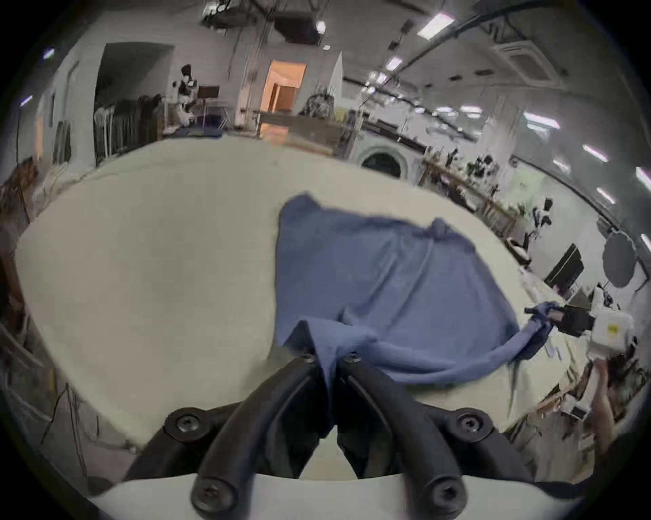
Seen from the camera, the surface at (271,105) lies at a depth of 4743 mm.
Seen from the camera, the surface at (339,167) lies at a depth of 822 mm.
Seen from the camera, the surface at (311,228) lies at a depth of 368 mm.
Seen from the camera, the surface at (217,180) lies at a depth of 411 mm.
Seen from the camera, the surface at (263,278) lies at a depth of 257 mm.
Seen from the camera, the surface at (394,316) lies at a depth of 271 mm.
